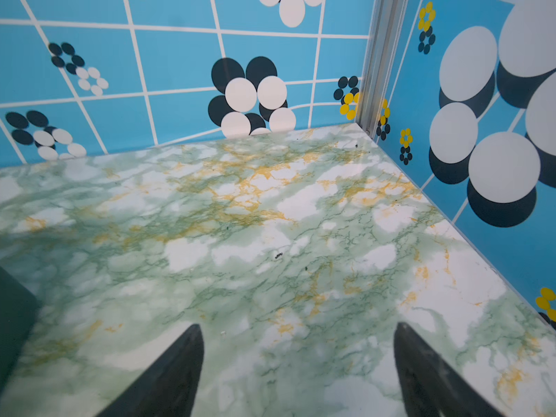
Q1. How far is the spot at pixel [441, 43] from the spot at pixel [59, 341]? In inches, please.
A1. Approx. 20 inches

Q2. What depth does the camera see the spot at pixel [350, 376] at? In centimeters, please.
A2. Approx. 17 centimeters

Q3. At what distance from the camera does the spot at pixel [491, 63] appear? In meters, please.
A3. Approx. 0.24 meters

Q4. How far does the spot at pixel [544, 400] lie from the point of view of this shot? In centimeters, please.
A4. Approx. 15 centimeters

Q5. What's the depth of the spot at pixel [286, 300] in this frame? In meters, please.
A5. Approx. 0.22 meters

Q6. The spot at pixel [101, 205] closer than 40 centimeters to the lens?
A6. Yes

